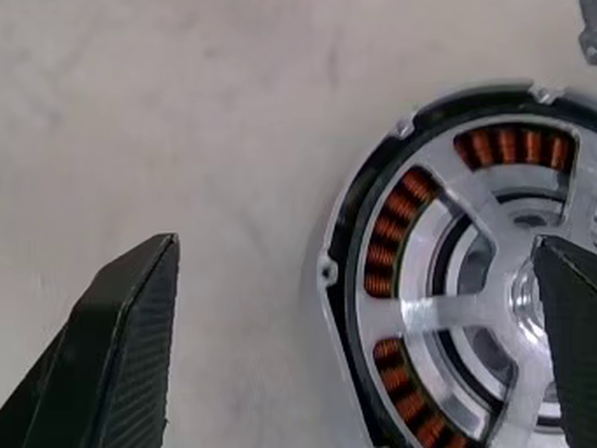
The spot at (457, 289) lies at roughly 13 cm from the camera.
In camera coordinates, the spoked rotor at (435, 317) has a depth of 13 cm.
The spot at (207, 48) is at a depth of 16 cm.
